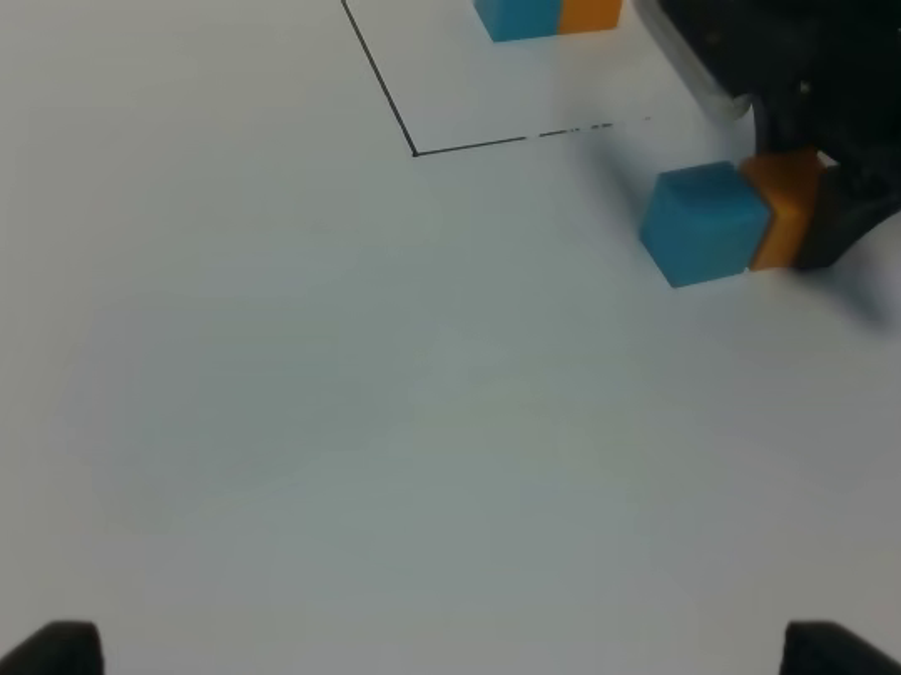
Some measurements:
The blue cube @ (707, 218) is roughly 2in across.
